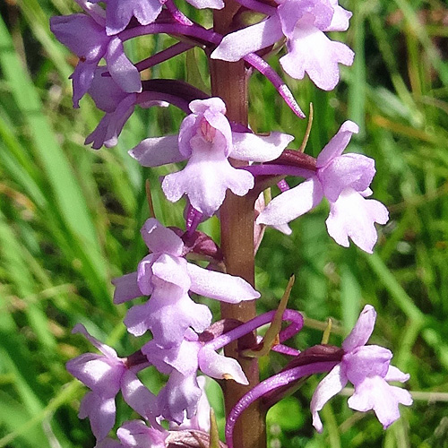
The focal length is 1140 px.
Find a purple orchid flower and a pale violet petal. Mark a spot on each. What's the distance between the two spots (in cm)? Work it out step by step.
Purple orchid flower: at (208, 157), depth ≈ 8.2 cm
Pale violet petal: at (206, 182), depth ≈ 8.0 cm
Difference in the image plane ≈ 0.2 cm
Depth difference = 8.2 - 8.0 = 0.2 cm
Straight-line distance = √(difference in the image plane² + depth difference²) = √(0.2² + 0.2²) = 0.3 cm
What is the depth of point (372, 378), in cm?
9.3
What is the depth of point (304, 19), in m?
0.084
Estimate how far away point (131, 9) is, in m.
0.080
